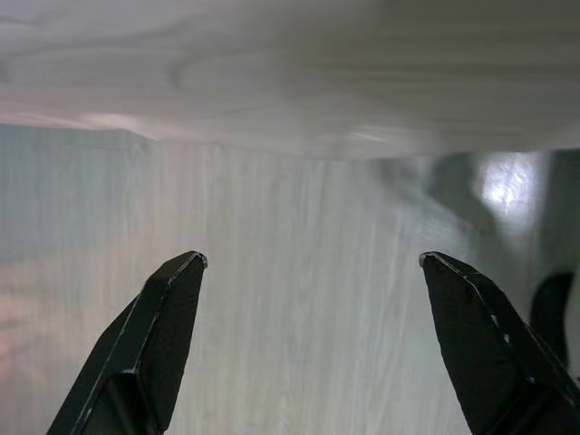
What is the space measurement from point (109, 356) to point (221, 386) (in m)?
0.621

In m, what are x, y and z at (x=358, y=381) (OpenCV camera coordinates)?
(0.093, 0.231, 0.513)

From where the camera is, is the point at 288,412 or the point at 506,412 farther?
the point at 288,412

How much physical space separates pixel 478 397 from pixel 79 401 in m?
0.079

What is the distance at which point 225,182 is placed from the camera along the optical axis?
56.1cm

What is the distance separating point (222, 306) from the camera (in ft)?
1.959

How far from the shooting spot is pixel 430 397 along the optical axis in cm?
47.2

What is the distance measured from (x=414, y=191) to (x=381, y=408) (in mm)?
299

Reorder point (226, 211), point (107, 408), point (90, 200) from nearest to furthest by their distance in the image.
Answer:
point (107, 408) < point (226, 211) < point (90, 200)

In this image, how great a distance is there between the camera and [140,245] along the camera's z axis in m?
0.676

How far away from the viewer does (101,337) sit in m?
0.074

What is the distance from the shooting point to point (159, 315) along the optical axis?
0.076 m

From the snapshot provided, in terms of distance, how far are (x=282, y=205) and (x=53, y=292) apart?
0.643 m

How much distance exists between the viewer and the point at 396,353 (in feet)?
1.586

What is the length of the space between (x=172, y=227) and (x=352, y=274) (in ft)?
1.032

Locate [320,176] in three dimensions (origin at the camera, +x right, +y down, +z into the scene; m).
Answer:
(0.039, -0.053, 0.497)

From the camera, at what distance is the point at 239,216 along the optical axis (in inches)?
22.00

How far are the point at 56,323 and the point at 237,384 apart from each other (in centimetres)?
50.8

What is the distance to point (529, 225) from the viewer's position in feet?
1.381

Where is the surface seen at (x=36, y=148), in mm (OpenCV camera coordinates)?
(-583, -154, 842)

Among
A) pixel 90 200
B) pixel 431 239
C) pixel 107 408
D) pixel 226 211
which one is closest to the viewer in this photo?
pixel 107 408

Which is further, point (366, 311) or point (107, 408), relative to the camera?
point (366, 311)

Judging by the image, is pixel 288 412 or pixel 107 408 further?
pixel 288 412
